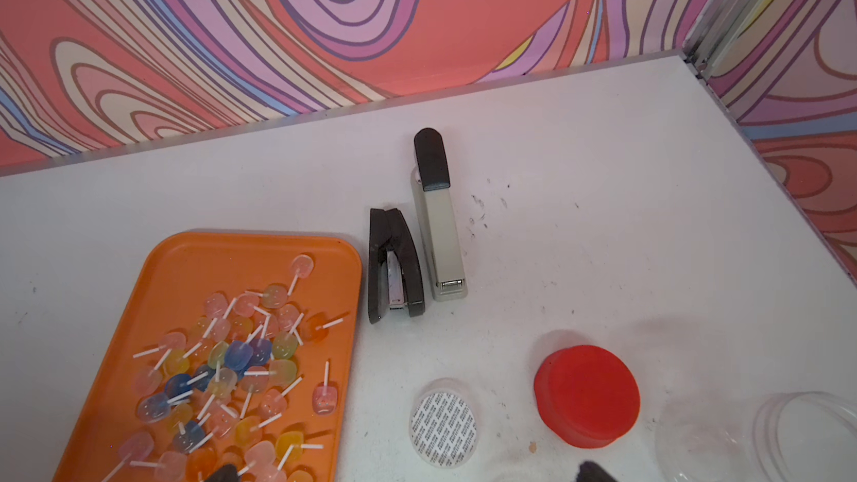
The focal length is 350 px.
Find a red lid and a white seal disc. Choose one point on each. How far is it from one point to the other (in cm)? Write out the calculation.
Red lid: pixel (586, 394), depth ≈ 25.6 cm
White seal disc: pixel (443, 421), depth ≈ 28.2 cm
Offset in the image plane ≈ 10.7 cm
Depth offset = 28.2 − 25.6 = 2.6 cm
Distance = √(offset in the image plane² + depth offset²) = √(10.7² + 2.6²) = 11.0 cm
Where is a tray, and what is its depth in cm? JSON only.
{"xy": [190, 266], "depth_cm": 35.3}
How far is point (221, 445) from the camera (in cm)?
28.0
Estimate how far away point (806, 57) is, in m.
0.37
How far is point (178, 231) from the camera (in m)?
0.38
